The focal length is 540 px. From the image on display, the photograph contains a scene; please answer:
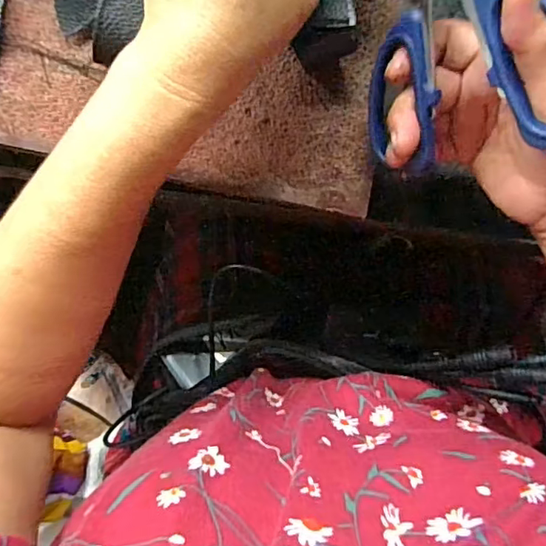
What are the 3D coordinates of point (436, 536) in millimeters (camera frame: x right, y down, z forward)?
(66, 105, 230)

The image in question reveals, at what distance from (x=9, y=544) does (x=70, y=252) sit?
0.12 metres

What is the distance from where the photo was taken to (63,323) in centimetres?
26.2

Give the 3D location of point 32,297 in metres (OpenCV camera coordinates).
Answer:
(-0.108, 0.010, 0.248)

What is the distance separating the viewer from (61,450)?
520 millimetres

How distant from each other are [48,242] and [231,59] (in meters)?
0.11

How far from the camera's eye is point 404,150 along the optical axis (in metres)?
0.26

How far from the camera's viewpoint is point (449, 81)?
0.28m

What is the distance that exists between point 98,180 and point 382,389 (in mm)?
214

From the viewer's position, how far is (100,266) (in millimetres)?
262

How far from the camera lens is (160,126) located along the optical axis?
0.742ft

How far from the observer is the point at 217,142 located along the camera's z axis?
0.31 m

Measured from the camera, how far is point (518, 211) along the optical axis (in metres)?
0.28

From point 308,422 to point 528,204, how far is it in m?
0.16

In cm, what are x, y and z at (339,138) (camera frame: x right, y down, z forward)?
(4.0, -8.2, 31.7)

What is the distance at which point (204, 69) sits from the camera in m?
0.22

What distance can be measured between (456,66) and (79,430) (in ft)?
1.53
